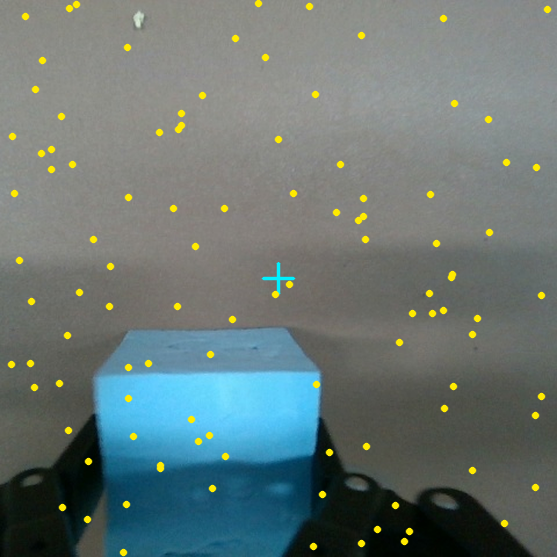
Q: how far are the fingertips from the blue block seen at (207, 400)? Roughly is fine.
5 centimeters.

